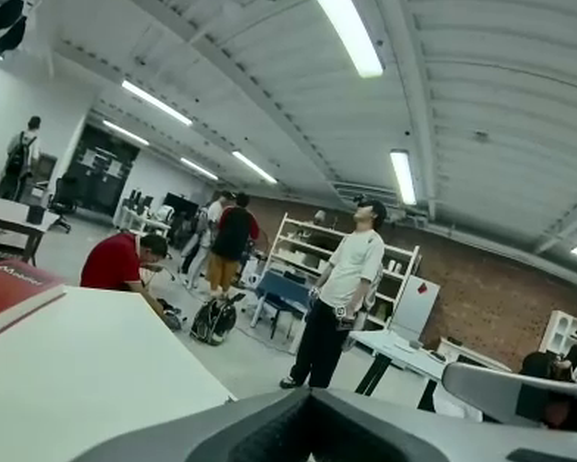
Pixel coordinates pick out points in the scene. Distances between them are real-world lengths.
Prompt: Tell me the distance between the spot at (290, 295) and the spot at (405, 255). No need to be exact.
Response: Looks like 2.3 m.

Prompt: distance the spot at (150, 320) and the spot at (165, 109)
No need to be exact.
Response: The distance is about 3.8 m.

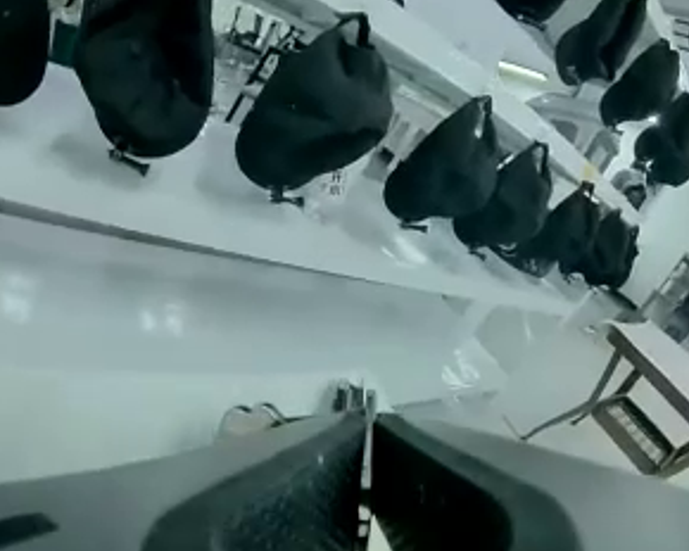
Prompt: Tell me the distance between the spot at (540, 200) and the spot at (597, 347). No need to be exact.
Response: Looks like 2.9 m.

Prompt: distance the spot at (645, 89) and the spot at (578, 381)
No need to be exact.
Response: The distance is about 2.1 m.

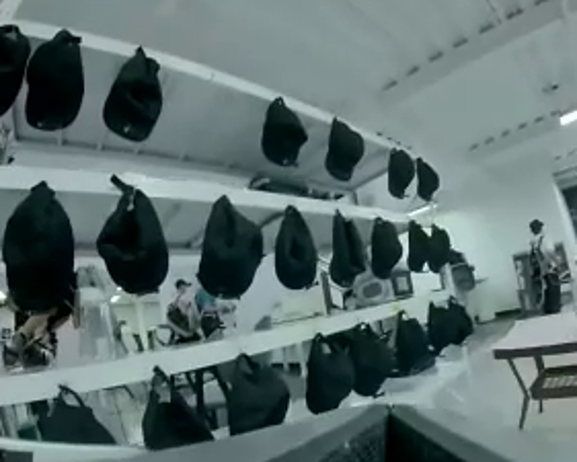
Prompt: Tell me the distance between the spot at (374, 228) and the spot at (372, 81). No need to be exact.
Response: Looks like 1.9 m.

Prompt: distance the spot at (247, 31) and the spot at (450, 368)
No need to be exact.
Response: The distance is about 2.5 m.

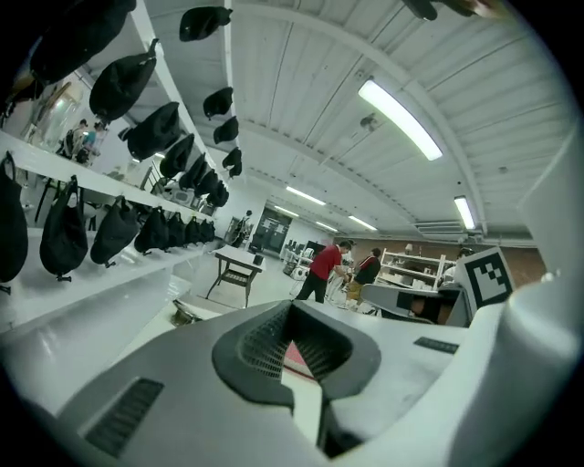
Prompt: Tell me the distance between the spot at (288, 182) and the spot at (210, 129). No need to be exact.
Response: Looks like 3.4 m.

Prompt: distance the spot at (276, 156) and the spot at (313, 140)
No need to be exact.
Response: The distance is about 1.2 m.

